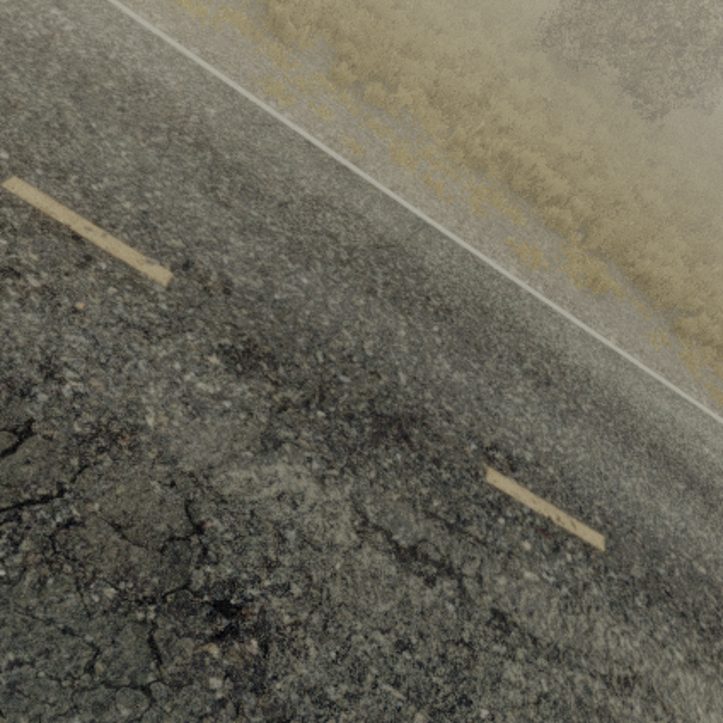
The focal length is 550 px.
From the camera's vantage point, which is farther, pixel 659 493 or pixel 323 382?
pixel 659 493

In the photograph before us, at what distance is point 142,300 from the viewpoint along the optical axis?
433 centimetres

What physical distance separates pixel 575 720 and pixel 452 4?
50.2ft

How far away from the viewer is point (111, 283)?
4.26m

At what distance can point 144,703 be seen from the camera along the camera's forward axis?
2965mm

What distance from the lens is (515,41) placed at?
50.1 feet

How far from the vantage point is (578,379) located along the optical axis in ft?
24.2

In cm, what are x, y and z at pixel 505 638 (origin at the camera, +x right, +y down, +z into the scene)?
(114, 226, 451)

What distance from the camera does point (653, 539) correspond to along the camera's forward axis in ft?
20.6

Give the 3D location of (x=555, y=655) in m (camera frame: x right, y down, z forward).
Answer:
(1.59, 2.47, 4.69)

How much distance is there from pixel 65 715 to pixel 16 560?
89 centimetres

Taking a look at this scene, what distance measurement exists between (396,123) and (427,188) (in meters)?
1.50

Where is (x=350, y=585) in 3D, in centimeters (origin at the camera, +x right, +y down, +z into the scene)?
(-10, 167, 402)

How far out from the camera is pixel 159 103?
19.3 feet

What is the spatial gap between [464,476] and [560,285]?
498 centimetres

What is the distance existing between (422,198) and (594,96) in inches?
421

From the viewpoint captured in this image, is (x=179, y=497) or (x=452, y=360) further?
(x=452, y=360)

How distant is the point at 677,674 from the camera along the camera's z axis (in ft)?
17.6

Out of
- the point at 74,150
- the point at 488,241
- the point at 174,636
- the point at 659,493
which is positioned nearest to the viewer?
the point at 174,636

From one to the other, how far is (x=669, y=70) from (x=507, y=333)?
1275 centimetres

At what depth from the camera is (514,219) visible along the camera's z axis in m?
9.57

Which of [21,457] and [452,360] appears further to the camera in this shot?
[452,360]

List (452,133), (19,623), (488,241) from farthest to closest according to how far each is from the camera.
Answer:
(452,133) → (488,241) → (19,623)
